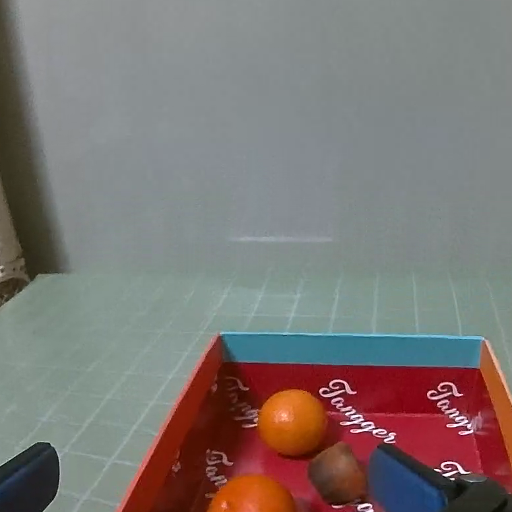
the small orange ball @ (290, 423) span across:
3.8 cm
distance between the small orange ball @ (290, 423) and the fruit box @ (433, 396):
9.7 cm
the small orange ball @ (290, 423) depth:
26.4 cm
